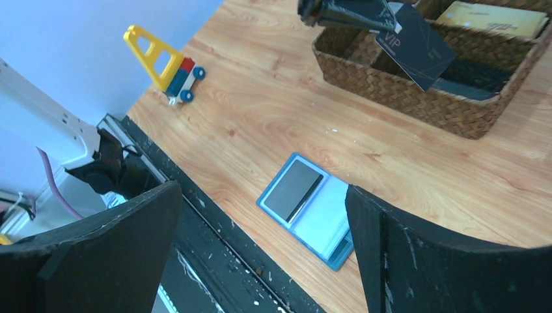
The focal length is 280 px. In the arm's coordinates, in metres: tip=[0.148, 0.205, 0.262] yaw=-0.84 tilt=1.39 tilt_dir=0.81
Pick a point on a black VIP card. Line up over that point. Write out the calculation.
Black VIP card: at (414, 47)
Going straight down, the gripper lands at: (350, 257)
Offset right in the image ~ 0.119 m
Offset up in the image ~ 0.190 m
Image right, in the arm's axes = (cos(yaw), sin(yaw)) = (cos(-0.84), sin(-0.84)) = (0.667, -0.745)
Image up, in the arm's axes = (-sin(yaw), cos(yaw)) = (0.745, 0.667)
Move = offset right * image right + offset up * image up = 0.119 * (0.667, -0.745) + 0.190 * (0.745, 0.667) = (0.221, 0.038) m
Target = tip + move = (0.148, 0.205) + (0.221, 0.038) = (0.369, 0.243) m
Length of the move = sqrt(0.221**2 + 0.038**2) = 0.224 m
Lined up before moving (within 0.02 m)? 0.224 >= 0.02, so no
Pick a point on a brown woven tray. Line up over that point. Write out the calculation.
Brown woven tray: at (359, 68)
Going straight down, the gripper lands at: (350, 257)
Offset right in the image ~ 0.058 m
Offset up in the image ~ 0.234 m
Image right, in the arm's axes = (cos(yaw), sin(yaw)) = (cos(-0.84), sin(-0.84)) = (0.667, -0.745)
Image up, in the arm's axes = (-sin(yaw), cos(yaw)) = (0.745, 0.667)
Move = offset right * image right + offset up * image up = 0.058 * (0.667, -0.745) + 0.234 * (0.745, 0.667) = (0.213, 0.113) m
Target = tip + move = (0.148, 0.205) + (0.213, 0.113) = (0.361, 0.318) m
Length of the move = sqrt(0.213**2 + 0.113**2) = 0.241 m
Lined up before moving (within 0.02 m)? 0.241 >= 0.02, so no
